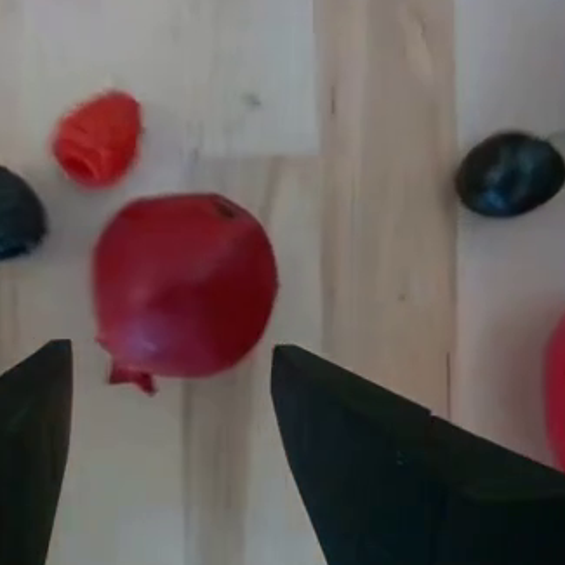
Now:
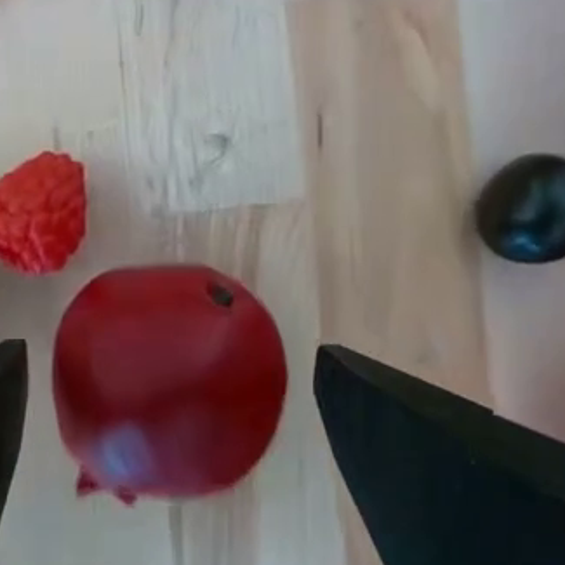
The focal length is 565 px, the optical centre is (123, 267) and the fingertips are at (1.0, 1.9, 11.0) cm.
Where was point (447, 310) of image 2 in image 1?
[427, 255]
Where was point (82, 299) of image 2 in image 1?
[122, 214]
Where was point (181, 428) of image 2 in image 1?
[191, 316]
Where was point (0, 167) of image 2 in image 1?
[75, 97]
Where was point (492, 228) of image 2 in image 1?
[467, 187]
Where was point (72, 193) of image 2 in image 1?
[131, 122]
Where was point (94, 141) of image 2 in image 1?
[150, 90]
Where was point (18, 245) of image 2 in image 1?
[85, 156]
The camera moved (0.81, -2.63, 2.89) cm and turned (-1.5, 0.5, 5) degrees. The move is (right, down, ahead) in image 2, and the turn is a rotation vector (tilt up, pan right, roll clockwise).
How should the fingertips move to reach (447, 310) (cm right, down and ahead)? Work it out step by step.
Same point in image 1: (427, 255)
Lens distortion: small
Corrected for the turn = (427, 255) rotated by (1.5, -0.5, -5) degrees = (418, 214)
Shift in y = 214 − 310 = -96 px
Pixels from centre = 214 − 267 = -53 px
Depth = (focal length × move down − pixels from centre × move ahead) / shift = (565 × (-2.63) − (-53) × 2.89) / (-96) = (-1485.95 − (-153.17)) / (-96) = -1332.78 / (-96) = 13.9 cm
Right of the camera = (x − centre x) × depth / focal length = (447 − 123) × 13.9 / 565 = 8.0 cm
Down from the camera = (y − centre y) × depth / focal length = (310 − 267) × 13.9 / 565 = 1.1 cm
Offset = (right, down, depth) − fingertips = (8.0, 1.1, 13.9) − (1.0, 1.9, 11.0) = (7.0, -0.8, 2.9) cm
Between the fingers? no
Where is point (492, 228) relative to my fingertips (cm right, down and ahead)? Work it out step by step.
Same point in image 1: (467, 187)
Lens distortion: small
Corrected for the turn = (467, 187) rotated by (1.5, -0.5, -5) degrees = (453, 143)
Shift in y = 143 − 228 = -85 px
Pixels from centre = 143 − 267 = -124 px
Depth = (focal length × move down − pixels from centre × move ahead) / shift = (565 × (-2.63) − (-124) × 2.89) / (-85) = (-1485.95 − (-358.36)) / (-85) = -1127.59 / (-85) = 13.3 cm
Right of the camera = (x − centre x) × depth / focal length = (492 − 123) × 13.3 / 565 = 8.7 cm
Down from the camera = (y − centre y) × depth / focal length = (228 − 267) × 13.3 / 565 = -0.9 cm
Offset = (right, down, depth) − fingertips = (8.7, -0.9, 13.3) − (1.0, 1.9, 11.0) = (7.7, -2.8, 2.3) cm
Between the fingers? no
